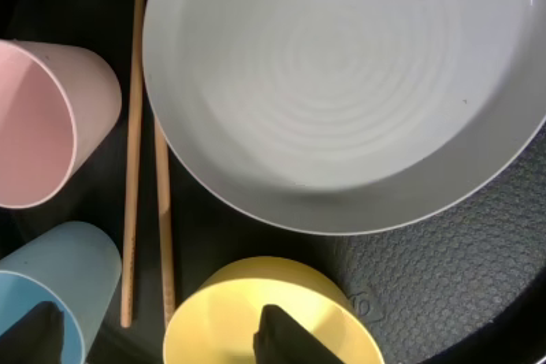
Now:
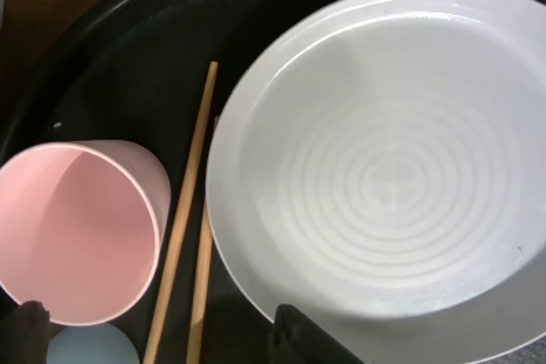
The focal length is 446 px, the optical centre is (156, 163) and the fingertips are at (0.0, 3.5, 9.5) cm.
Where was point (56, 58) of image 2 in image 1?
out of view
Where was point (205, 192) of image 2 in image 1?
[146, 85]
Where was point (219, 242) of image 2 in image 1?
[168, 136]
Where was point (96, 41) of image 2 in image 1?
out of view
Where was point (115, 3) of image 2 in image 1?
out of view
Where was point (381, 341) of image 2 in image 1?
[336, 210]
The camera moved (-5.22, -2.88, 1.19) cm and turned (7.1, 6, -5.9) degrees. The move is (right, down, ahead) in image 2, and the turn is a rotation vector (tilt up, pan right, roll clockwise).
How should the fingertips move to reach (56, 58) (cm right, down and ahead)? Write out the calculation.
Same point in image 1: out of view, so can't triangulate
Depth ~ 23.4 cm
Right of the camera = (x - centre x) * depth / focal length = (56 - 156) * 23.4 / 446 = -5.2 cm
Down from the camera = (y - centre y) * depth / focal length = (58 - 163) * 23.4 / 446 = -5.5 cm
From the fingertips = (right, down, depth) - fingertips = (-5.2, -5.5, 23.4) - (0.0, 3.5, 9.5) = (-5.2, -9.0, 13.9) cm
If I closed now, would that point be between the fingertips? no
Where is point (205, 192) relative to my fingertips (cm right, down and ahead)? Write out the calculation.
Same point in image 1: (146, 85)
Lens distortion: small
With the camera's turn undone = (146, 85) rotated by (-7.1, -6, 5.9) degrees = (105, 138)
Parallax in x = 105 - 205 = -100 px
Pixels from centre = 105 - 156 = -51 px
Depth = (focal length * move right - pixels from centre * move ahead) / parallax = (446 * (-5.22) - (-51) * 1.19) / (-100) = (-2328.12 - (-60.69)) / (-100) = -2267.43 / (-100) = 22.7 cm
Right of the camera = (x - centre x) * depth / focal length = (205 - 156) * 22.7 / 446 = 2.5 cm
Down from the camera = (y - centre y) * depth / focal length = (192 - 163) * 22.7 / 446 = 1.5 cm
From the fingertips = (right, down, depth) - fingertips = (2.5, 1.5, 22.7) - (0.0, 3.5, 9.5) = (2.5, -2.0, 13.2) cm
If I closed now, would that point be between the fingertips? no
